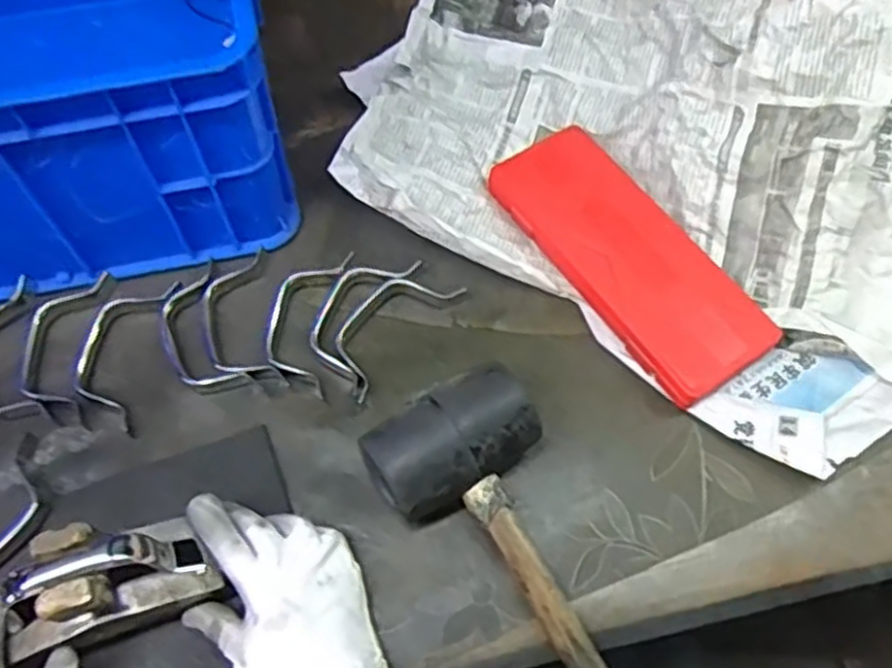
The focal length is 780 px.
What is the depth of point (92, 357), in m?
0.587
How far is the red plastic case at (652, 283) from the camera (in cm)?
62.8
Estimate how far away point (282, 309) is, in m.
0.596
